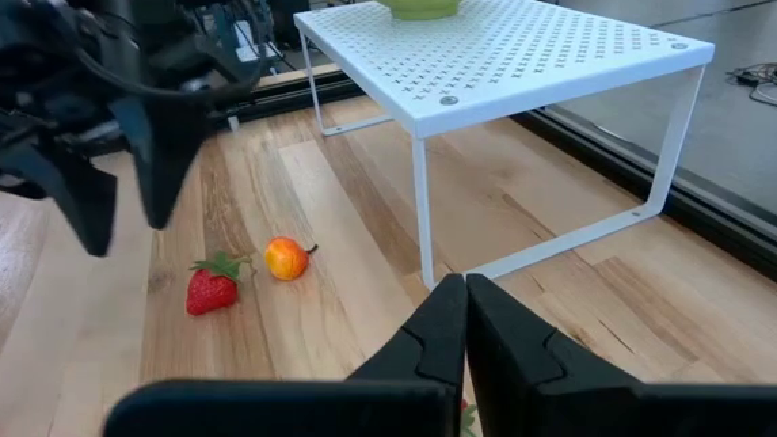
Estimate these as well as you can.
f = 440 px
> Before I do anything, I need to know how wide the small orange fruit is.
33 mm
